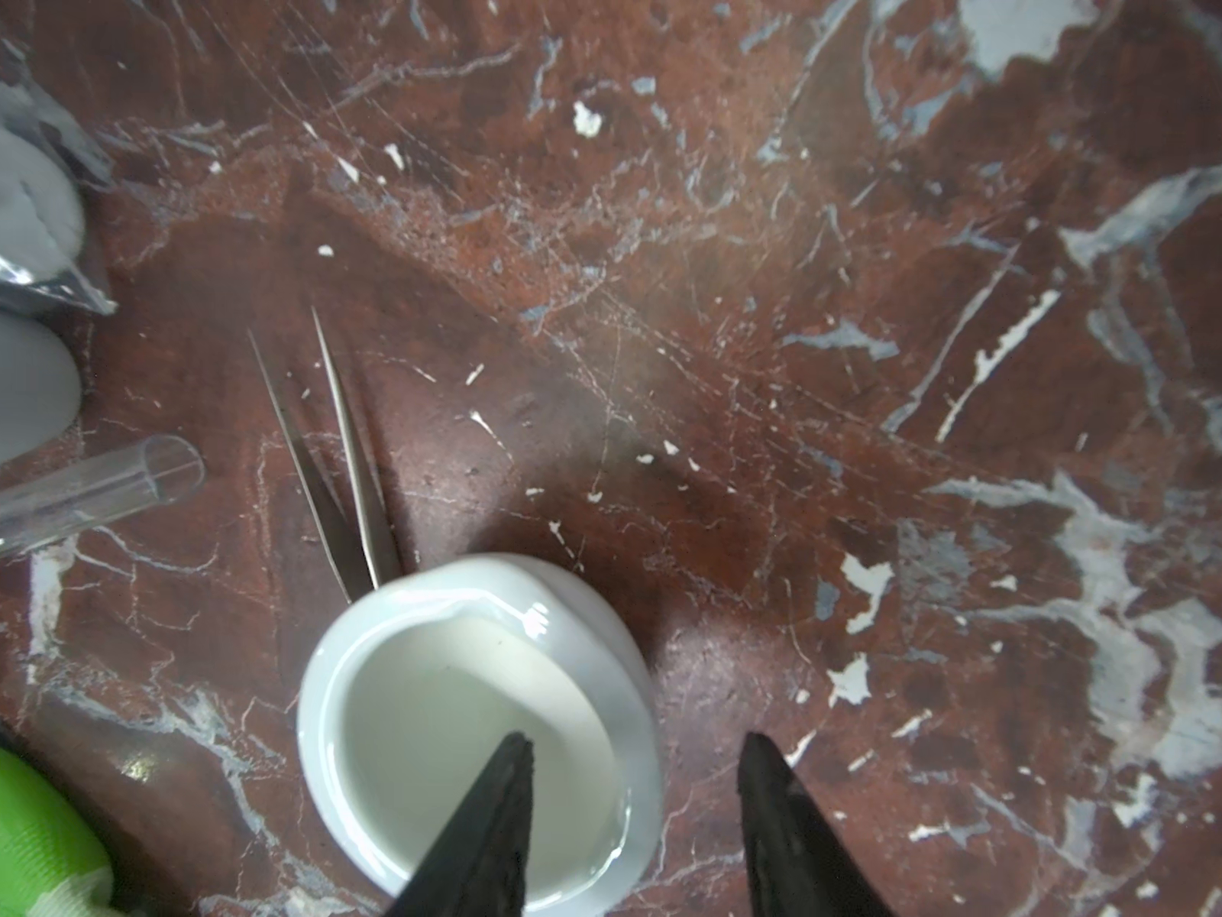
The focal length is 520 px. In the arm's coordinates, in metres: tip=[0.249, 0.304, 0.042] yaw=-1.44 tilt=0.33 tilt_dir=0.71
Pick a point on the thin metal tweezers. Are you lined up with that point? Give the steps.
Thin metal tweezers: at (360, 552)
Going straight down, the gripper lands at: (623, 757)
Gap right in the picture: about -0.074 m
Gap up in the picture: about 0.022 m
Picture right, in the arm's axes = (cos(yaw), sin(yaw)) = (cos(-1.44), sin(-1.44)) = (0.130, -0.991)
Picture up, in the arm's axes = (-sin(yaw), cos(yaw)) = (0.991, 0.130)
Move = gap right * picture right + gap up * picture up = -0.074 * (0.130, -0.991) + 0.022 * (0.991, 0.130) = (0.012, 0.076) m
Goal = tip + move = (0.249, 0.304) + (0.012, 0.076) = (0.261, 0.380) m
Length of the move = sqrt(0.012^2 + 0.076^2) = 0.077 m
Lined up (within 0.02 m)? 0.077 >= 0.02, so no
